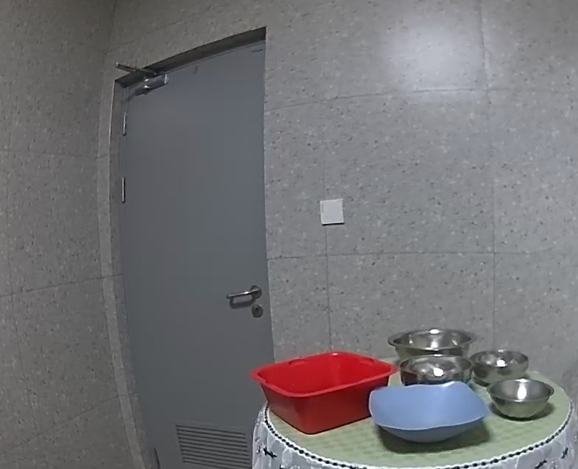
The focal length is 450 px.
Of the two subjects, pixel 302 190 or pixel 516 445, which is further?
pixel 302 190

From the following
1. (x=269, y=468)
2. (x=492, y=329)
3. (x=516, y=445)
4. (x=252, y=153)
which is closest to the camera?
(x=516, y=445)

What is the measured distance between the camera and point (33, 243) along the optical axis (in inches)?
70.12

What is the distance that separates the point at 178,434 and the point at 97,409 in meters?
0.490

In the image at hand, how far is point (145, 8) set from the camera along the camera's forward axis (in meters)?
2.232

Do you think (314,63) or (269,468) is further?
(314,63)

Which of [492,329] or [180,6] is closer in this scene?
[492,329]

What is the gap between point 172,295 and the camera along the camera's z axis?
216.1cm

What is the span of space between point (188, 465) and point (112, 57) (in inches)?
88.82

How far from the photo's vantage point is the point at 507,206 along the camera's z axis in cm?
150.0

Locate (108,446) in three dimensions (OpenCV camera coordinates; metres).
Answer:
(-0.939, 0.949, 1.944)

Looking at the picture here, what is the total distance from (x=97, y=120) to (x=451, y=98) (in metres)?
1.691

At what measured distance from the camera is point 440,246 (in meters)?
1.596

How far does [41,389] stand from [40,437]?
20.1 centimetres

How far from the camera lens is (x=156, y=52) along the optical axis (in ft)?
7.094

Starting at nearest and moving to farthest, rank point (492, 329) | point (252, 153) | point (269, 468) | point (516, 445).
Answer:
point (516, 445)
point (269, 468)
point (492, 329)
point (252, 153)

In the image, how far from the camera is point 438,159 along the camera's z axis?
5.262ft

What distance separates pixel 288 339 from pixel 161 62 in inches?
59.65

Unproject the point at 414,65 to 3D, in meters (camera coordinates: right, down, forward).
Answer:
(0.441, -0.681, 1.649)

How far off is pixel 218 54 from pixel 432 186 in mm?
1200

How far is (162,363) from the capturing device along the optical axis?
2209 mm

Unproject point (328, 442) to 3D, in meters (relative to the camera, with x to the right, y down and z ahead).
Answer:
(0.061, 0.355, 0.722)

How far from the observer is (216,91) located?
2.051m
